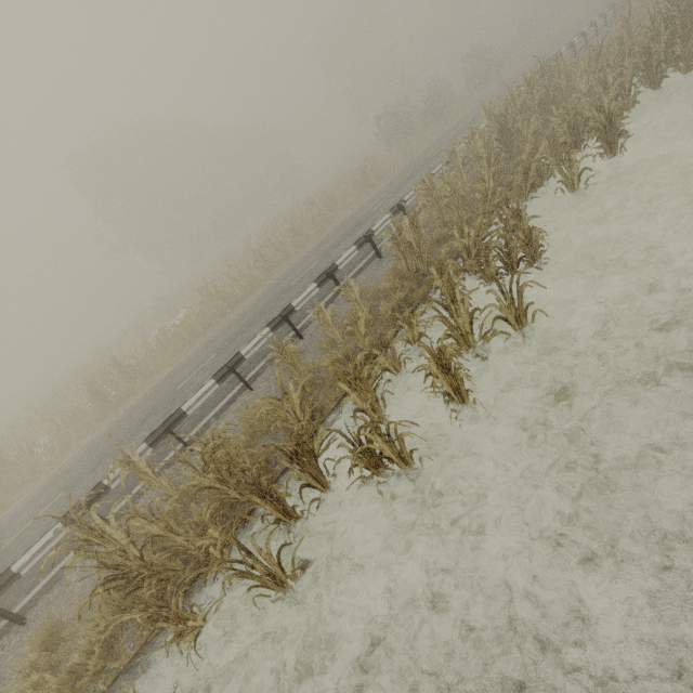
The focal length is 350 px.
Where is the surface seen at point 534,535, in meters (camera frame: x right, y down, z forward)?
(2.14, 2.15, 3.95)

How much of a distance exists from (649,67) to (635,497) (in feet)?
43.6

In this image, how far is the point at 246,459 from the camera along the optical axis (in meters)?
6.01

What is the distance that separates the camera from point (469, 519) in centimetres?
447

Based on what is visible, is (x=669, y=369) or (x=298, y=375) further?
(x=298, y=375)

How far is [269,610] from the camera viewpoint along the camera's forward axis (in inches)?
197

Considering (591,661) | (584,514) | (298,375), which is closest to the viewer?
(591,661)

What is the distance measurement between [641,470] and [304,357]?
6.77 meters

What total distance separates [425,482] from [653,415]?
2.97m

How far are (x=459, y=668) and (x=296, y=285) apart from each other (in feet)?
40.1

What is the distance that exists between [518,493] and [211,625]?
4.75 metres

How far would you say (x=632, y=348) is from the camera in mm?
5070

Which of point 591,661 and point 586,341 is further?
point 586,341

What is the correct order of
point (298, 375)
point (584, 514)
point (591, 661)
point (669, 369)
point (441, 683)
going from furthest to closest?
point (298, 375)
point (669, 369)
point (584, 514)
point (441, 683)
point (591, 661)

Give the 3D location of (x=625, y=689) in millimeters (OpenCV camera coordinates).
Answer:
(2257, 2774, 2805)

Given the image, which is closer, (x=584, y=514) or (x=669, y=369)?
(x=584, y=514)

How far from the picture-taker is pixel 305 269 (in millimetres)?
15031

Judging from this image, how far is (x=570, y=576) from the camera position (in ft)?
11.5

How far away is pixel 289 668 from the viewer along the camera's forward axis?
4.27 meters

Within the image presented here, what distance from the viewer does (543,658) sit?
3180mm

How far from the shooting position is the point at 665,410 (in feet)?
13.8
